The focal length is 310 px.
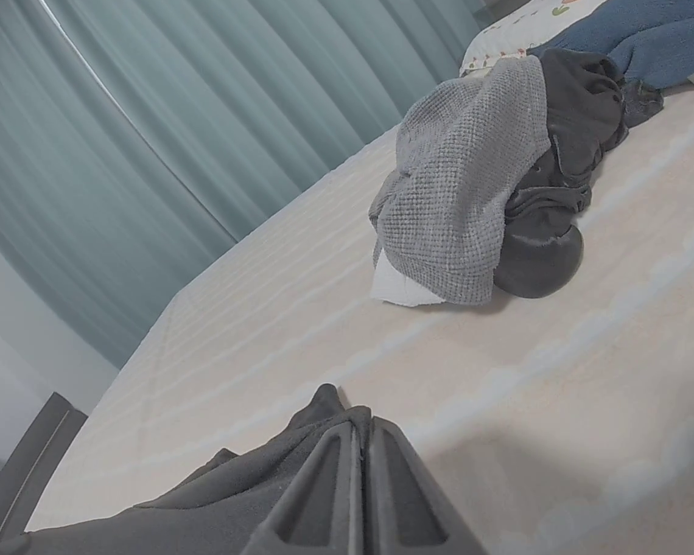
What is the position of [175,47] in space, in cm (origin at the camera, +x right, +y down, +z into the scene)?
(-75.9, -99.2, 107.3)

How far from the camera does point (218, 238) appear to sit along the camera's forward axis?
1.526 meters

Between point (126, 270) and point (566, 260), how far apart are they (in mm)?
2054

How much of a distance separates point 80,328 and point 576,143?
2.770m

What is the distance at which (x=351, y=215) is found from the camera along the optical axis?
1.755 ft

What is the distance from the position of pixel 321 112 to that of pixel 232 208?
61.4 centimetres

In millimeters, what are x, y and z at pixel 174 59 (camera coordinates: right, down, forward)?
(-770, -947, 1101)

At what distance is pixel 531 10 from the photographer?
1.783ft

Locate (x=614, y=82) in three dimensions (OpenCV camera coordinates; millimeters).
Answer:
(246, -177, 200)

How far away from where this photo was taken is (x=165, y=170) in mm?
1356

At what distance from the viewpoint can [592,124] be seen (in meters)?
0.199

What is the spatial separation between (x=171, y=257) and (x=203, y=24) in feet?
3.832

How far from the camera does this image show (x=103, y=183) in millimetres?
1366

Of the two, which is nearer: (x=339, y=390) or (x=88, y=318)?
(x=339, y=390)

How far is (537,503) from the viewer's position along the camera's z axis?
101mm

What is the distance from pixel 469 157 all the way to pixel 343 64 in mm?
1278

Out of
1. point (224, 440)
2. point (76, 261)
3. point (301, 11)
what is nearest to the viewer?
point (224, 440)

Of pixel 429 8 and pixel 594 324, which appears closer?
pixel 594 324

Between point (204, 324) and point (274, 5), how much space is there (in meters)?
1.262

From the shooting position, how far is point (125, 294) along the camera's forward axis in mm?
1731

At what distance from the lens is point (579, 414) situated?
0.115 metres

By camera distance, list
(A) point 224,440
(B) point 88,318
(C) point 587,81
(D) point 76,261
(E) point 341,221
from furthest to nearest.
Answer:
(B) point 88,318 → (D) point 76,261 → (E) point 341,221 → (A) point 224,440 → (C) point 587,81

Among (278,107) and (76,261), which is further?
(76,261)
